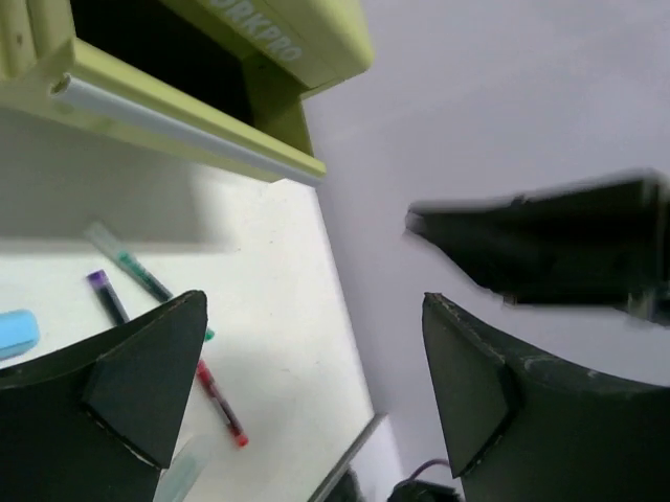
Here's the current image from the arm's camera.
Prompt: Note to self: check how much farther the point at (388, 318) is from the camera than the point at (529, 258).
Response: ~0.494 metres

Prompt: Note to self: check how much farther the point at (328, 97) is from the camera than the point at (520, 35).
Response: ~0.121 metres

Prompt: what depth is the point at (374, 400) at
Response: ~0.733 metres

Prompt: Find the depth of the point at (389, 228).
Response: ~0.717 metres

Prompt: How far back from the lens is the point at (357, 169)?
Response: ~0.737 metres

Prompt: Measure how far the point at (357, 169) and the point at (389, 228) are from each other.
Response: ~0.121 metres

